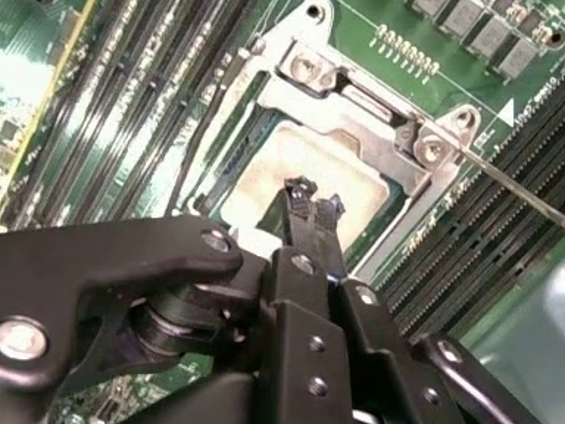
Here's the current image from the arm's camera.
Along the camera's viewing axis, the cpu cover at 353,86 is 17.3 centimetres out.
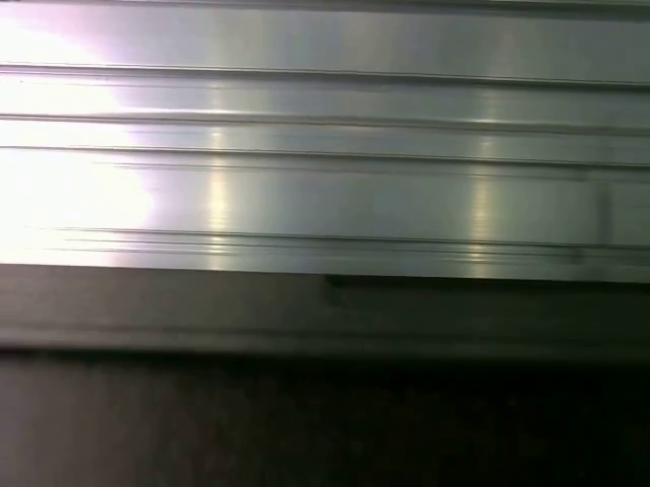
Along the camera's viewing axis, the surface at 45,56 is 20.2 centimetres out.
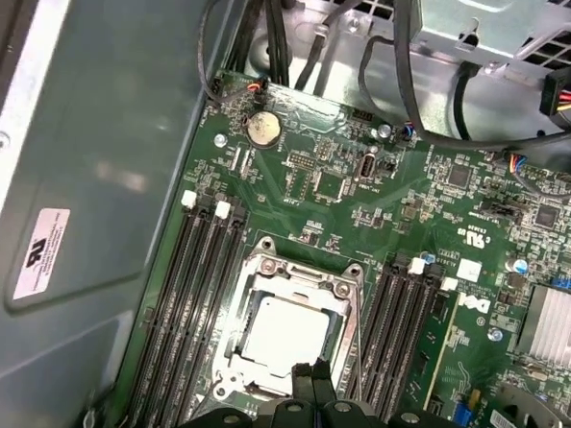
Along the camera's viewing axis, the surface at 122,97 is 14.6 centimetres out.
